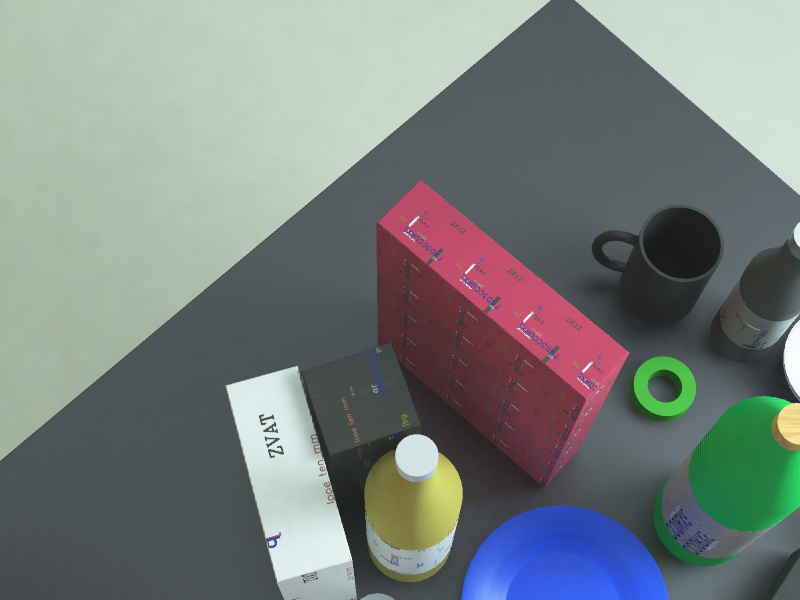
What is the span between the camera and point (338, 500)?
1185 mm

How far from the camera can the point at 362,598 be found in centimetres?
118.2

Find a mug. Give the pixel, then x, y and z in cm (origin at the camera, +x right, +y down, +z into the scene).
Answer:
[674, 253], at (26.5, -4.5, 131.7)

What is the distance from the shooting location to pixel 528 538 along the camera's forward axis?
1.218 metres

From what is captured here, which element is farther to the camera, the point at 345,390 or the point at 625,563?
the point at 625,563

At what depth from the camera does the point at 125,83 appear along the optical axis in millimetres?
2335

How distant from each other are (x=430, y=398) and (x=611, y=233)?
0.227 metres

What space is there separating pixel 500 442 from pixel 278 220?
108.0 cm

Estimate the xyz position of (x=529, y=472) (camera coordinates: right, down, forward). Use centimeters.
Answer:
(11.8, 15.7, 124.3)

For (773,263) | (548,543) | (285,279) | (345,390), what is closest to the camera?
(345,390)

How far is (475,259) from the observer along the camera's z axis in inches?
40.38

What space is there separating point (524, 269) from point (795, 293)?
26.8 cm

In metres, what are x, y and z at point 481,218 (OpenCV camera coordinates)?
(0.080, -0.080, 1.342)

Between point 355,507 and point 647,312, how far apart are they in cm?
32.8

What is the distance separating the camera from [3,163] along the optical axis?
2.278 metres

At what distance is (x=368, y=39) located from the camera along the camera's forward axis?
7.780 ft

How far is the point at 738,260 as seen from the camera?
1329mm

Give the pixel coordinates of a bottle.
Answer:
(733, 483)

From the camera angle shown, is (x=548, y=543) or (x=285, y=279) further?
(x=285, y=279)
